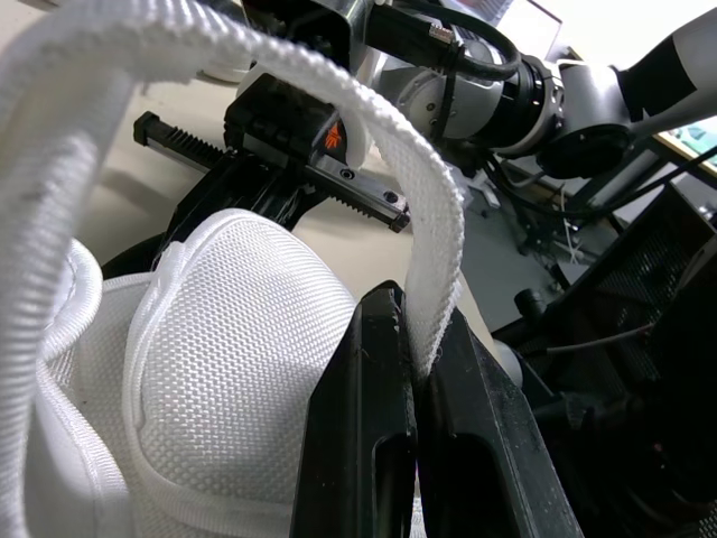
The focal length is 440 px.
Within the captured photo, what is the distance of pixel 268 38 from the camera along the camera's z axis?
60 mm

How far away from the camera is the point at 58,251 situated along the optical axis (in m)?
0.071

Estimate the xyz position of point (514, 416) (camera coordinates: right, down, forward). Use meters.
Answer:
(0.021, 0.020, 0.060)

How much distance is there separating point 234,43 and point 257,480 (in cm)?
7.3

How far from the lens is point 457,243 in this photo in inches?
2.44

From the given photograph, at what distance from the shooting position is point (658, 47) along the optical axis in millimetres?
301

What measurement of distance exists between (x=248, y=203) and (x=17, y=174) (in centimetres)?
10.8

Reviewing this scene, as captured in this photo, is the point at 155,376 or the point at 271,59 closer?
the point at 271,59

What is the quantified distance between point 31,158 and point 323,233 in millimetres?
195

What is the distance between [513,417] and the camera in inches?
2.37

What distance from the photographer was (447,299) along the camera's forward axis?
0.213 ft

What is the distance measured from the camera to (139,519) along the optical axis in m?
0.079

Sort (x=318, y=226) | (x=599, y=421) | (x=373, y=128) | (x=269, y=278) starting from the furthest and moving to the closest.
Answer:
(x=599, y=421) → (x=318, y=226) → (x=269, y=278) → (x=373, y=128)

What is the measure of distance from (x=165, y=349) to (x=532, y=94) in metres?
0.275

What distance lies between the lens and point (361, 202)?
17.3 cm

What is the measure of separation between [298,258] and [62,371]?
67mm

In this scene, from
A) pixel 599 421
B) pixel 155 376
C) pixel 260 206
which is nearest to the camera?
pixel 155 376

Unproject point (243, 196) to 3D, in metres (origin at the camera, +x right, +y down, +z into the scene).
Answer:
(-0.046, -0.029, 0.173)

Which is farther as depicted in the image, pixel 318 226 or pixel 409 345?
pixel 318 226

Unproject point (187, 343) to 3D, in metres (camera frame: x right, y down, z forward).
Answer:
(-0.037, 0.016, 0.094)

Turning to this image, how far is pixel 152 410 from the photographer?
8.5cm

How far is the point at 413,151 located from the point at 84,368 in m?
0.086
